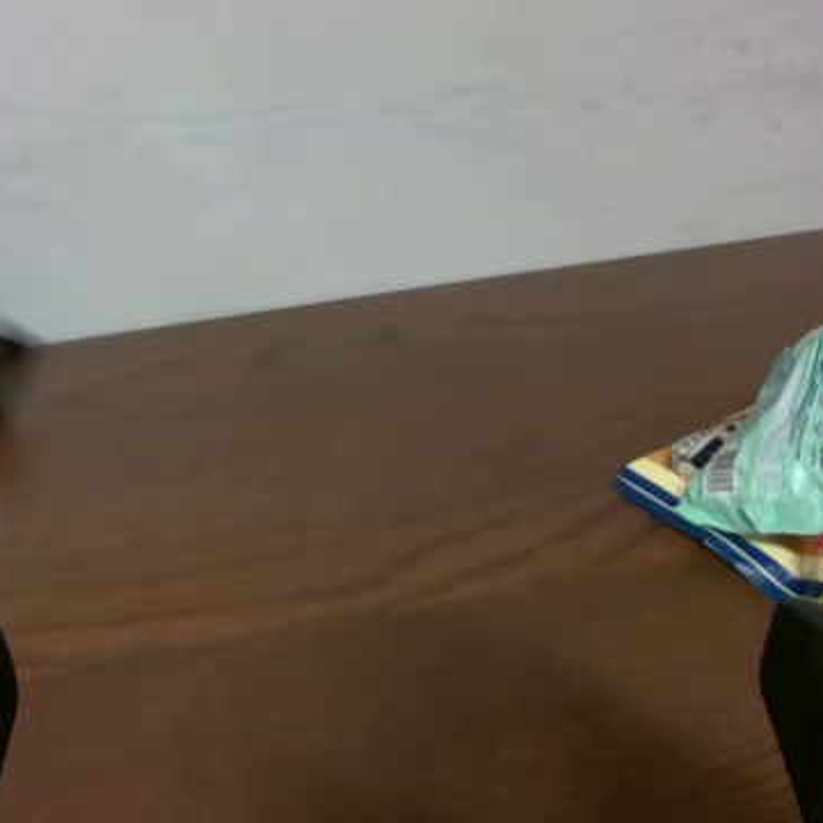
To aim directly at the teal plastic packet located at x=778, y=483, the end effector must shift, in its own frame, down.
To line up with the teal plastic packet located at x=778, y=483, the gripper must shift right.
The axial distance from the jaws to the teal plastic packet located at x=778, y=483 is 0.18 m.
